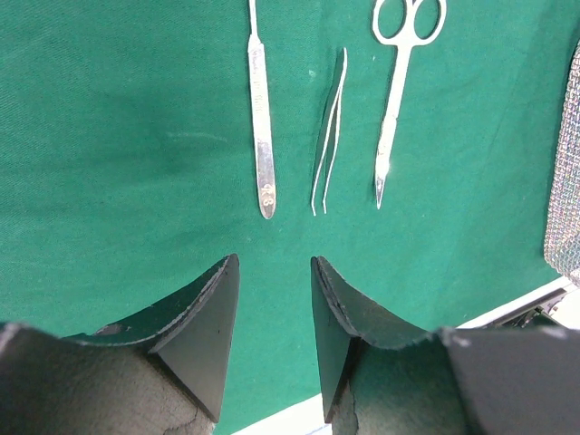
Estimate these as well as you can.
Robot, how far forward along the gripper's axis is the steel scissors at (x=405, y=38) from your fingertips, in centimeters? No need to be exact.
Around 13 centimeters forward.
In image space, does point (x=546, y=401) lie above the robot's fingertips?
Nope.
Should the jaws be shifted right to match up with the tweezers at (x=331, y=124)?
Yep
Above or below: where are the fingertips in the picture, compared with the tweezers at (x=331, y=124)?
In the picture, the fingertips are below the tweezers at (x=331, y=124).
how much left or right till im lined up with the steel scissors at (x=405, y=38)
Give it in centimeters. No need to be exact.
Looks like 7 centimeters to the right.
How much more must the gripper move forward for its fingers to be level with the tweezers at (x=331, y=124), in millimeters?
Estimated 93 millimeters.
